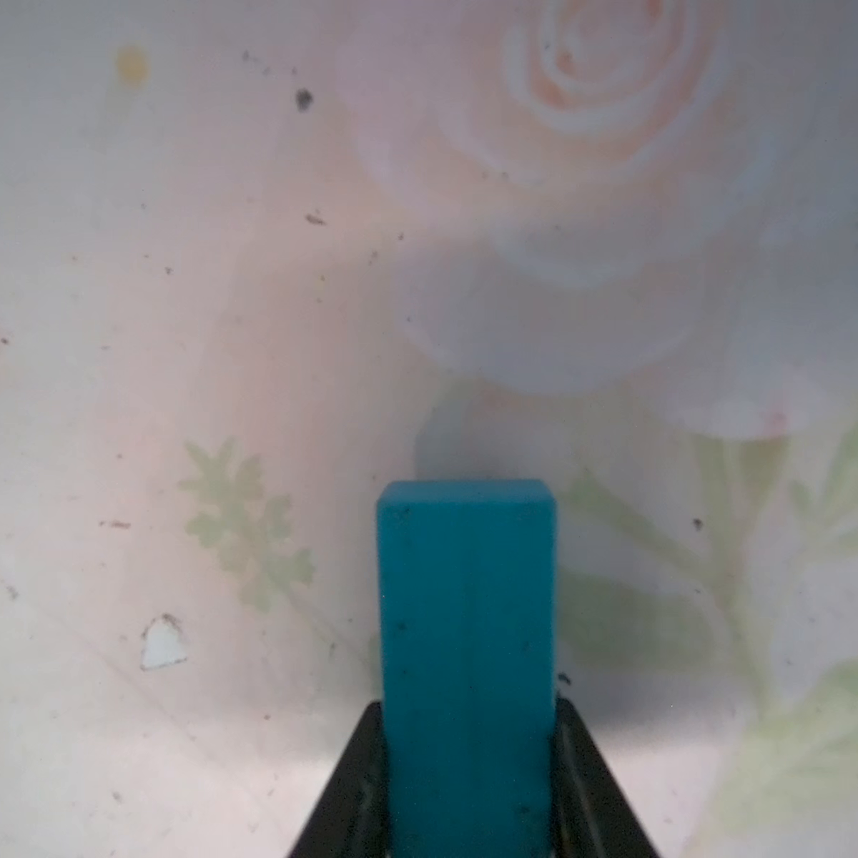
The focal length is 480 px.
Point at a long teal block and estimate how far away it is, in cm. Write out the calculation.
Position in the image: (466, 538)
Endpoints: (382, 669), (553, 669)
Apparent size = 553 - 382 = 171 px
True size: about 2.8 cm
Distance from the camera = focal length * true size / apparent size = 480 * 2.8 / 171 = 7.9 cm
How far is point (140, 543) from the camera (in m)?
0.100
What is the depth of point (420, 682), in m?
0.079
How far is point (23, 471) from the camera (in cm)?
9.9
